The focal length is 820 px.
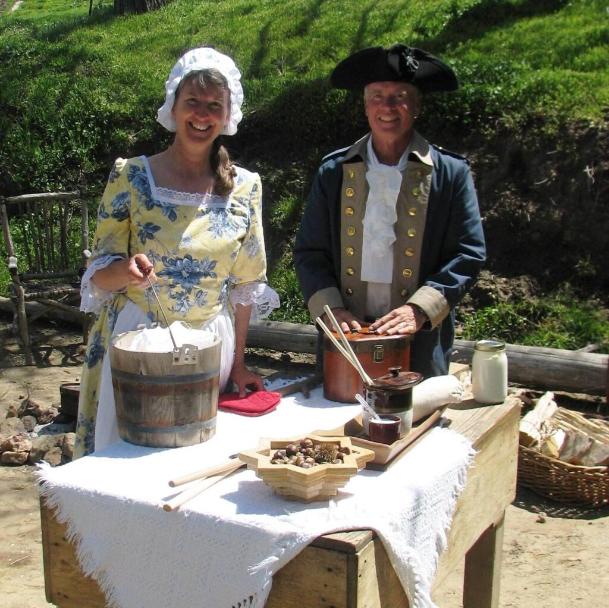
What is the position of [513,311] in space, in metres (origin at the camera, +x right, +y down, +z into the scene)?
(1.60, 0.06, 6.26)

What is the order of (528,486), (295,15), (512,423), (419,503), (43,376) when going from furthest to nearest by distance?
(295,15), (43,376), (528,486), (512,423), (419,503)

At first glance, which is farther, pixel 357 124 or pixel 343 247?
pixel 357 124

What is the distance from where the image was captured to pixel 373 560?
1.77 metres

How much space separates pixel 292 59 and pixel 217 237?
7.07 m

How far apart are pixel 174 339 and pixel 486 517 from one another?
116 cm

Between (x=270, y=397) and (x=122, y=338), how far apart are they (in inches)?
21.2

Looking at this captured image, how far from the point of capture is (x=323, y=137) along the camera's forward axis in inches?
315

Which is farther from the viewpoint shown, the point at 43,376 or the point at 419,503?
the point at 43,376

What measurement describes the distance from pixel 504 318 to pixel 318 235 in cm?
365

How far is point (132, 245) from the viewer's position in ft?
8.59

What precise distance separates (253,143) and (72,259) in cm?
216

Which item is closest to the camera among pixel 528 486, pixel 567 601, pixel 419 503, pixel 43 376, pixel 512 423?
pixel 419 503

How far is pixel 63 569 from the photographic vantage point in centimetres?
202

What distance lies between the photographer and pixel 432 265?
2822 millimetres

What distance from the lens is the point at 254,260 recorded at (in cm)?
273

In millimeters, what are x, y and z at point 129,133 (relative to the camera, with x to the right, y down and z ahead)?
(-1962, -1916, 9172)

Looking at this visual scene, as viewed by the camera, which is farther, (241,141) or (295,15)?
(295,15)

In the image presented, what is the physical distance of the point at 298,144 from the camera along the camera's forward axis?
8.12m

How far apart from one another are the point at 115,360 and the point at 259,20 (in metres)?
9.27

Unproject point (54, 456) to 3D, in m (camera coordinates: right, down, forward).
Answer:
(-1.43, 0.87, 4.66)

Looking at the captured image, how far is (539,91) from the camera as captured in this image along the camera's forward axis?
7.25 m

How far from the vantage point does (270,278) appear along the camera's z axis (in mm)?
7262
